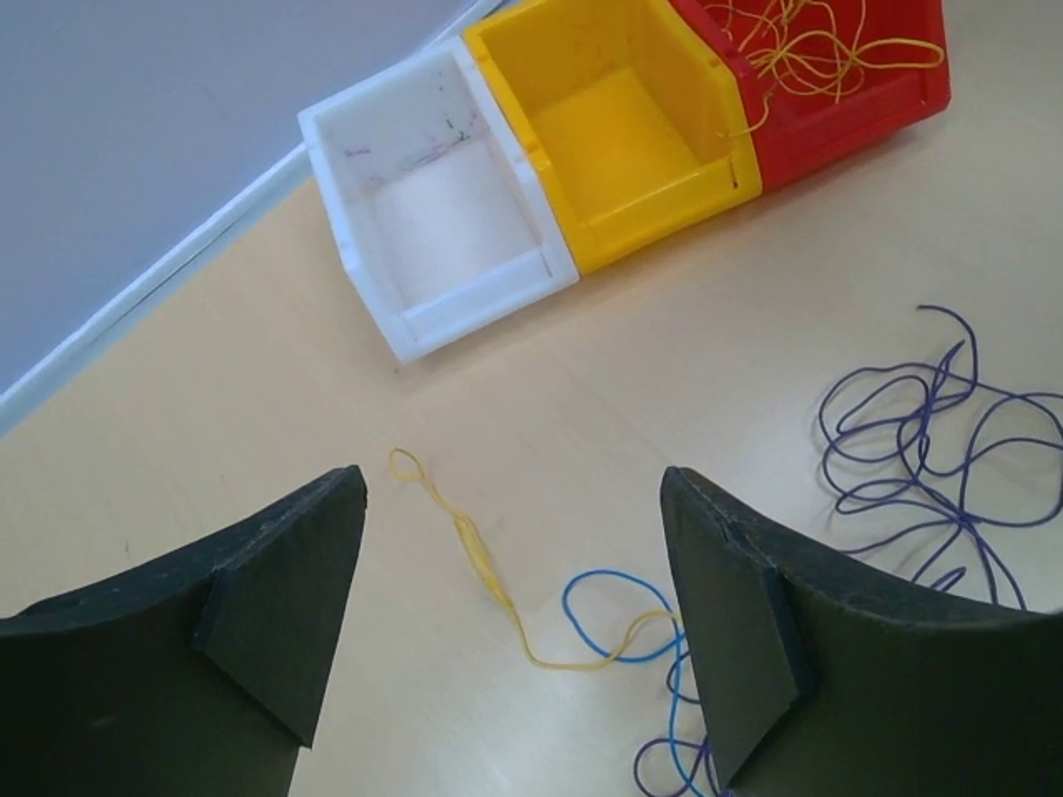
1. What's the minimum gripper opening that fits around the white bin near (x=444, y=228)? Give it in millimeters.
119 millimeters
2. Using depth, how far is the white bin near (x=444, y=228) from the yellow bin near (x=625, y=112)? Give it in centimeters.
15.3 centimeters
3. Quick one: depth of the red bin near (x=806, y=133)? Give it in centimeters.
37.3 centimeters
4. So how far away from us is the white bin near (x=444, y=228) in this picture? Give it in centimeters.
45.8 centimeters
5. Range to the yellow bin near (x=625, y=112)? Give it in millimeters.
460 millimeters
